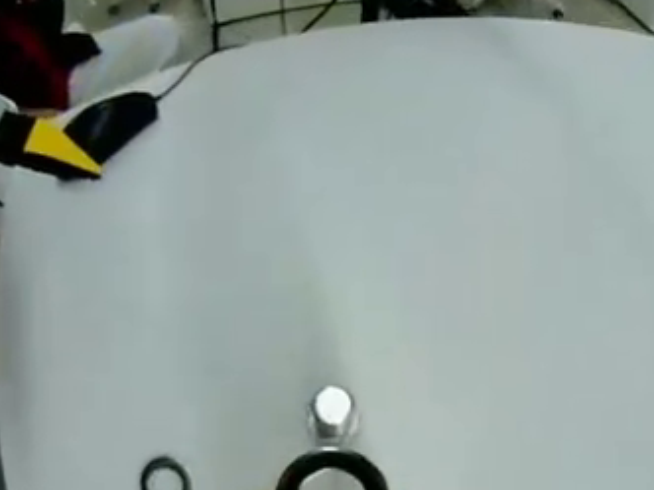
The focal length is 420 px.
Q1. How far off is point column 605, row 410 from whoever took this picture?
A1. I'd estimate 22.0 centimeters.

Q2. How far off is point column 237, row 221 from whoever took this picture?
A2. I'd estimate 29.2 centimeters.

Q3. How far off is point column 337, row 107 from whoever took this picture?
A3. I'd estimate 34.7 centimeters.

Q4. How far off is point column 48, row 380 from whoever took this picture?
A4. I'd estimate 23.6 centimeters.

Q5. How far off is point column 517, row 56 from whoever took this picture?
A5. I'd estimate 39.8 centimeters.

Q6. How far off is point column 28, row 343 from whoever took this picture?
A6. I'd estimate 24.9 centimeters.

